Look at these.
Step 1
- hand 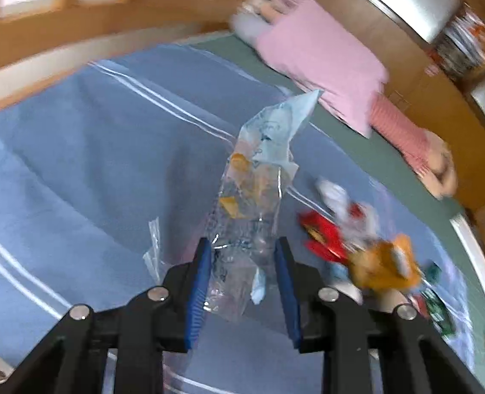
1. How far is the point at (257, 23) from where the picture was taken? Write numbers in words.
seventy-seven centimetres
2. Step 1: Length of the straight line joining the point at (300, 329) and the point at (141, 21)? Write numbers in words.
fifty-seven centimetres
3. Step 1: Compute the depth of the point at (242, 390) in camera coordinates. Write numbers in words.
nineteen centimetres
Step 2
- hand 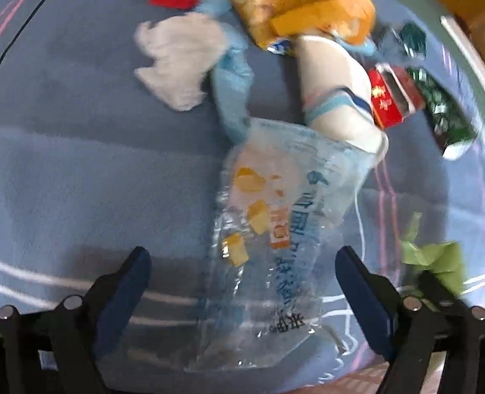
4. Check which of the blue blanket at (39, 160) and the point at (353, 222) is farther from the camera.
the point at (353, 222)
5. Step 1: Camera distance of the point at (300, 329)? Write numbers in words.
seven centimetres
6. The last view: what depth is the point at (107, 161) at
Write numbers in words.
twelve centimetres
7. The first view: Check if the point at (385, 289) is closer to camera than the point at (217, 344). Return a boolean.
false
